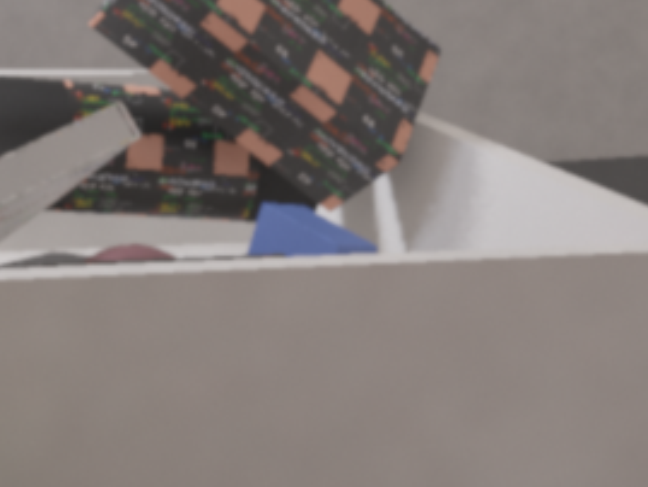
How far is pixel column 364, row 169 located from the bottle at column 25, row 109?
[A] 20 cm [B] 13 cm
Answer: A
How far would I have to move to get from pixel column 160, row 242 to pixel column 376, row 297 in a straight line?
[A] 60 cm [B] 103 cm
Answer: A
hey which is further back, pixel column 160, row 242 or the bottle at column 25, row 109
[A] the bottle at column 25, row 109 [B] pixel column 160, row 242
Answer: B
